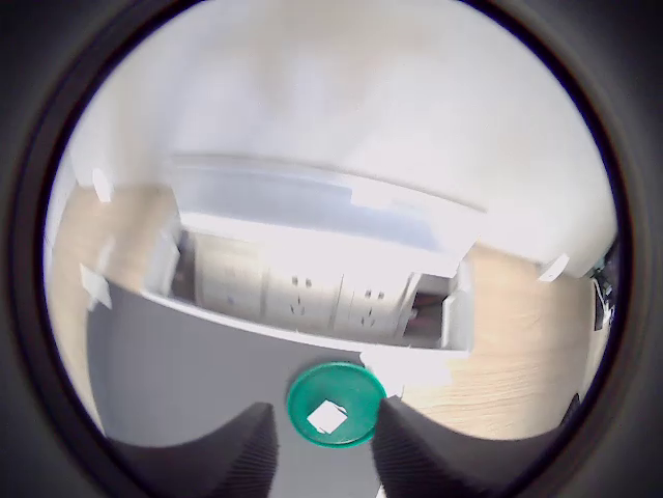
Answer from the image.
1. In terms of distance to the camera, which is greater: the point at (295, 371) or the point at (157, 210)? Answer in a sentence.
Between the point at (295, 371) and the point at (157, 210), the object deeper in the scene is the point at (157, 210).
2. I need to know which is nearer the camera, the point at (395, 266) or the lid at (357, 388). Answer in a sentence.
The point at (395, 266) and the lid at (357, 388) differ in depth, and the closer of them is the lid at (357, 388).
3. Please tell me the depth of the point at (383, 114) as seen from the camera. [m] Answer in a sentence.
From where the picture was taken, the point at (383, 114) is about 0.175 m away.
